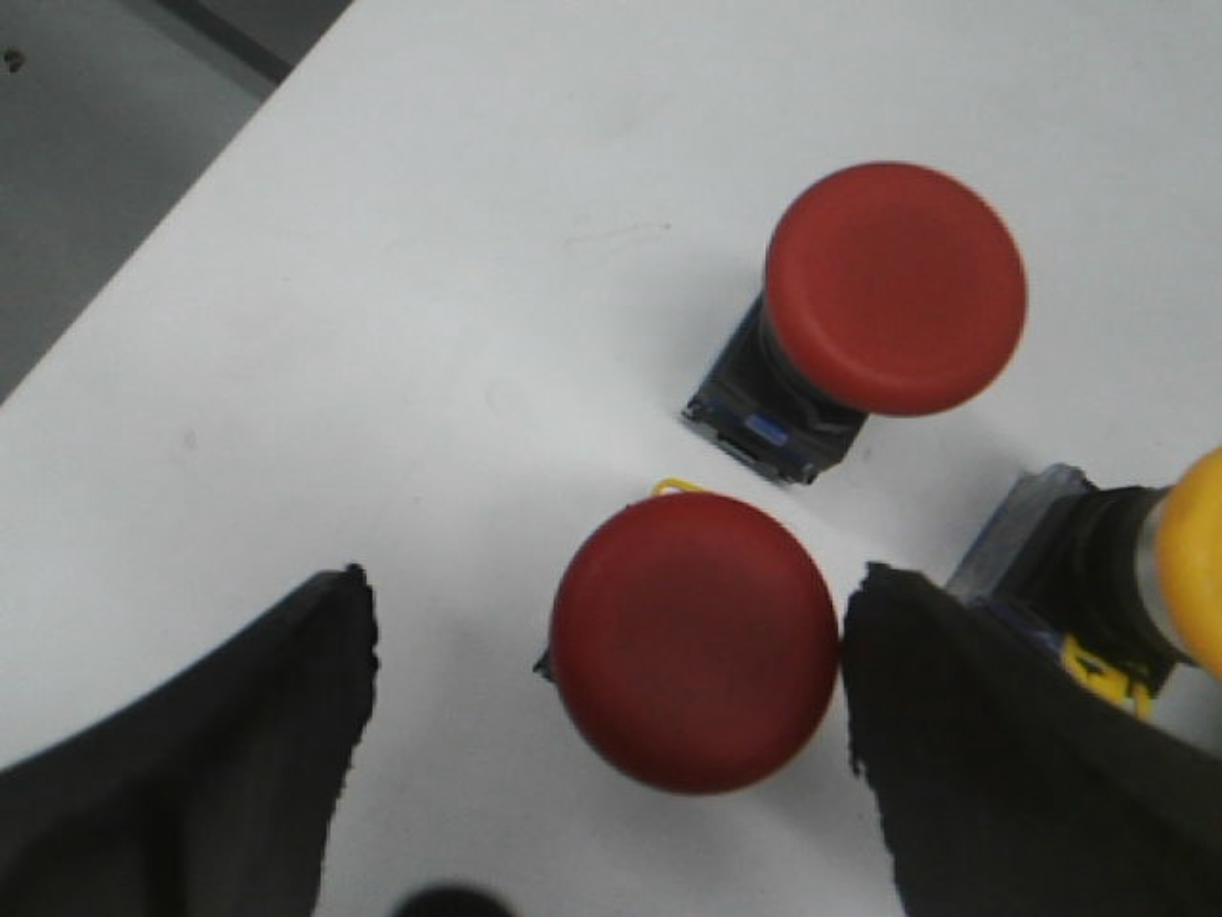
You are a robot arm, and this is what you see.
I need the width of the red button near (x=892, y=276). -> Roughly 3.7 centimetres
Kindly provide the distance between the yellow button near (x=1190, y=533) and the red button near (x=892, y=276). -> Roughly 5.5 centimetres
